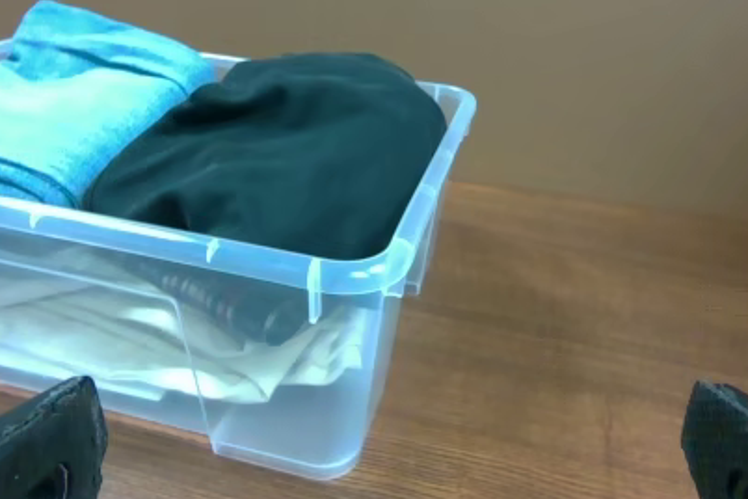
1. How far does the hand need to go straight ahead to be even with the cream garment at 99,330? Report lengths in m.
0.160 m
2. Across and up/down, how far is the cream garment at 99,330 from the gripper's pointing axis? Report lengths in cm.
left by 14.9 cm, down by 11.0 cm
